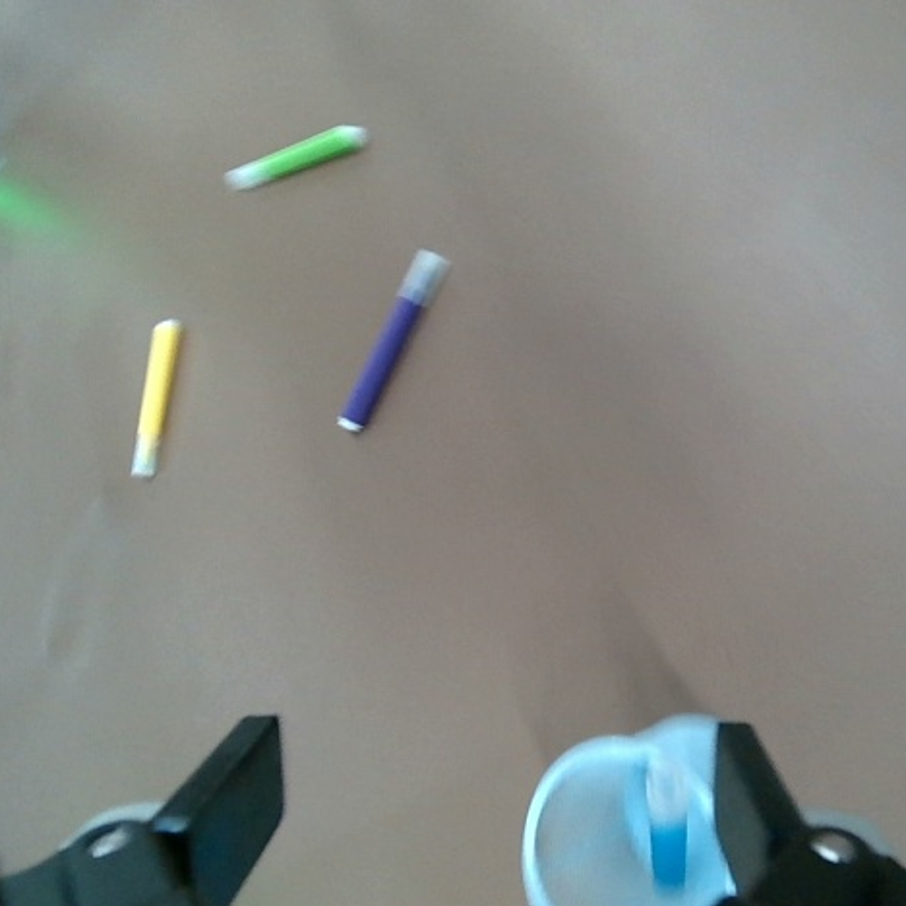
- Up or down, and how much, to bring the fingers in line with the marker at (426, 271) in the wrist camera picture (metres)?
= 0.150 up
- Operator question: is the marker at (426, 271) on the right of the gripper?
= No
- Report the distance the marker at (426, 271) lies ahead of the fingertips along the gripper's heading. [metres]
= 0.358
